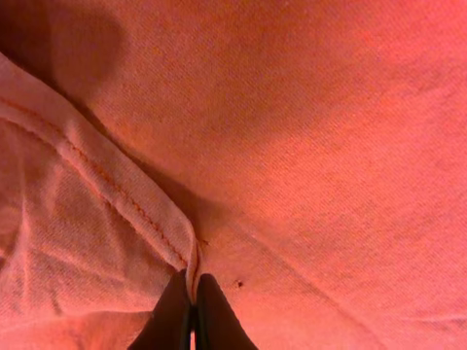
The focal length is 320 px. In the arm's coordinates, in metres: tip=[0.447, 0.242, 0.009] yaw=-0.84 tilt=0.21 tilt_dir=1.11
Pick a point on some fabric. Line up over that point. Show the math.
Fabric: pixel (254, 142)
Going straight down, the gripper lands at: (193, 271)
Error right in the image ≈ 0.017 m
Error up in the image ≈ 0.043 m
Image right, in the arm's axes = (cos(yaw), sin(yaw)) = (cos(-0.84), sin(-0.84)) = (0.667, -0.745)
Image up, in the arm's axes = (-sin(yaw), cos(yaw)) = (0.745, 0.667)
Move = error right × image right + error up × image up = 0.017 × (0.667, -0.745) + 0.043 × (0.745, 0.667) = (0.043, 0.016) m
Target = tip + move = (0.447, 0.242) + (0.043, 0.016) = (0.490, 0.258) m
Length of the move = √(0.043² + 0.016²) = 0.046 m
Already lined up (within 0.02 m)? 0.046 ≥ 0.02, so no
